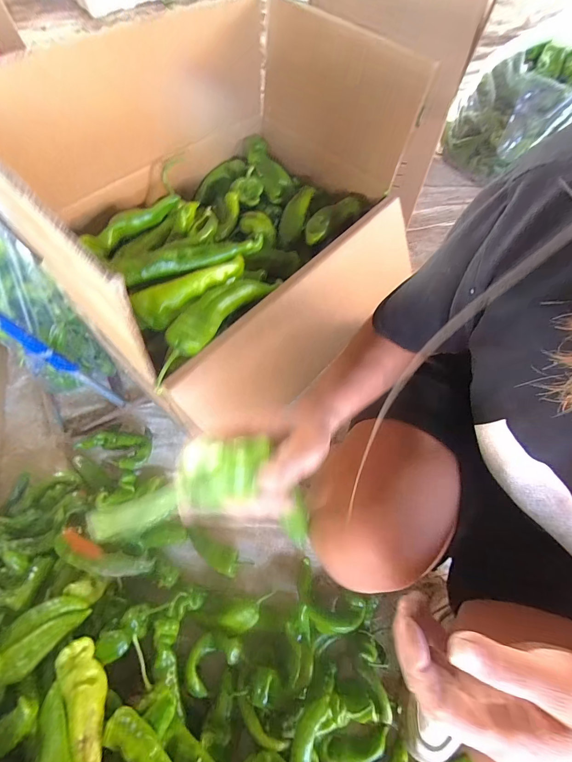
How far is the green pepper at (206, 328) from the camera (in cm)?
44.8
